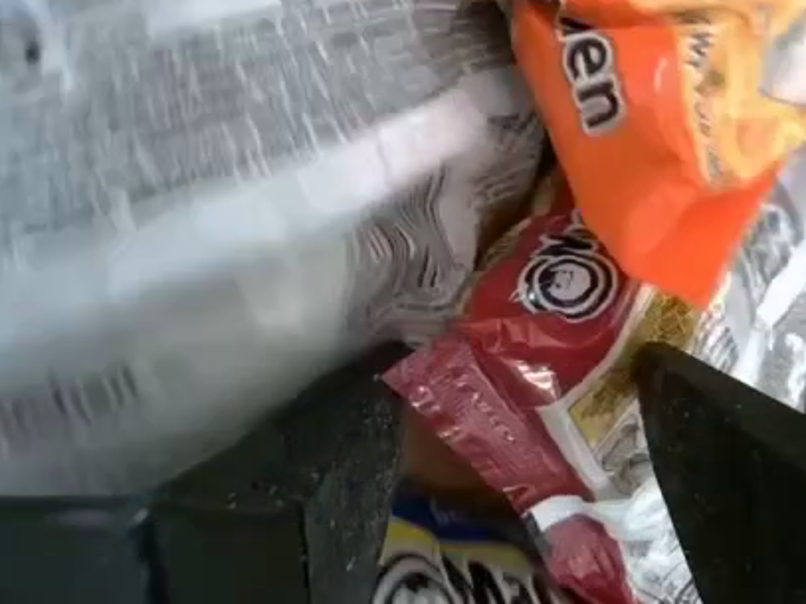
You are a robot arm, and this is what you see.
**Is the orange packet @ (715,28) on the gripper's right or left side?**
right

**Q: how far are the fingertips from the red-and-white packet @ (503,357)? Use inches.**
0.7

